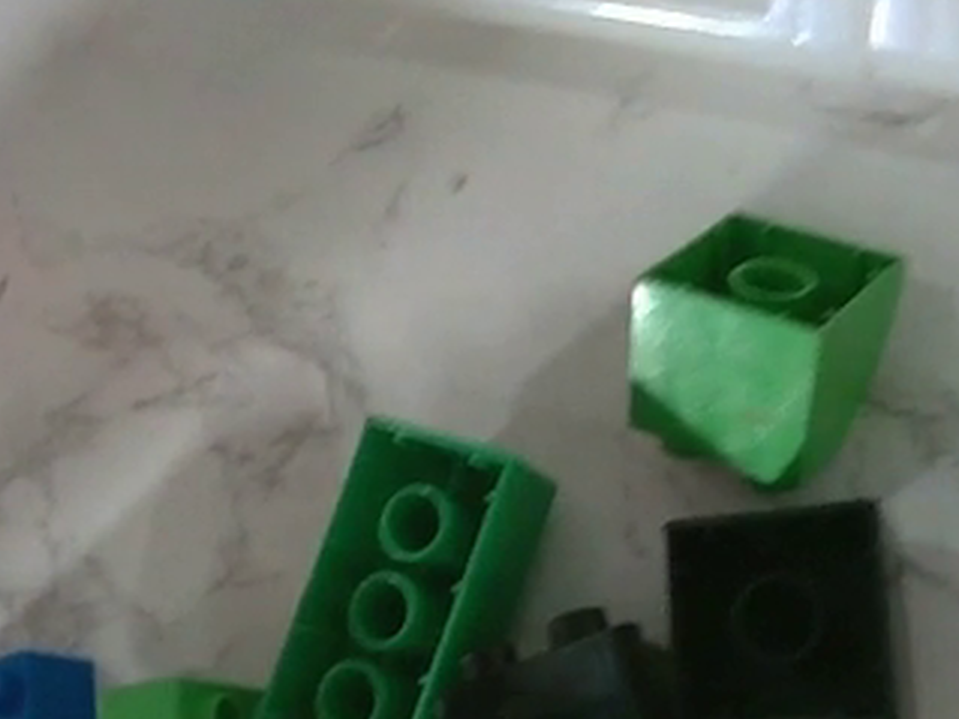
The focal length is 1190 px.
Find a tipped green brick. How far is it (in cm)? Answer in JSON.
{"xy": [765, 344], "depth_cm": 17.4}
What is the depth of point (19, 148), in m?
0.320
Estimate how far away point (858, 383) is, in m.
0.190
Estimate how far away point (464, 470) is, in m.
0.208
